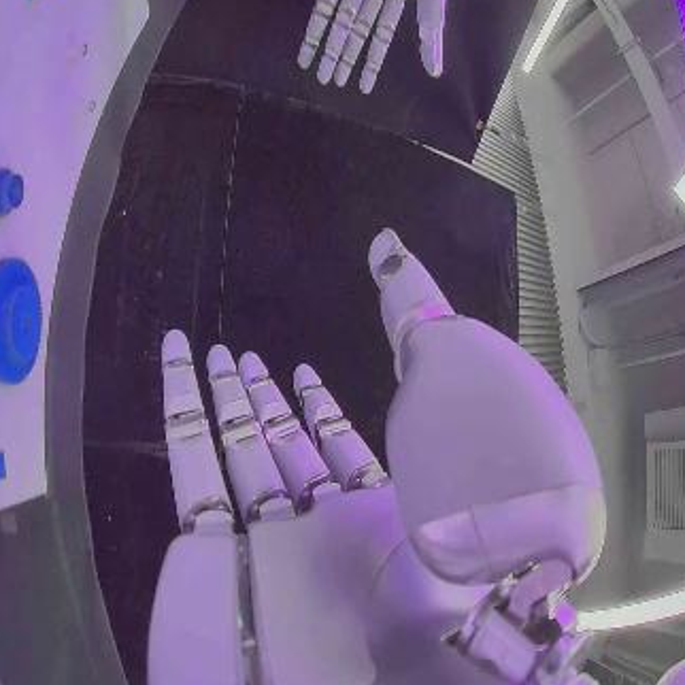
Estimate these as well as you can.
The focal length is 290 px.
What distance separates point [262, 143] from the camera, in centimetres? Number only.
71.0
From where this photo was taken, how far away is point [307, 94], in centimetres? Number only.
72.2
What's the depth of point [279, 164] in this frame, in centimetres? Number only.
71.7
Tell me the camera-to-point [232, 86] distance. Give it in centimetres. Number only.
65.3
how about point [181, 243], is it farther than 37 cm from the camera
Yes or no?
Yes.
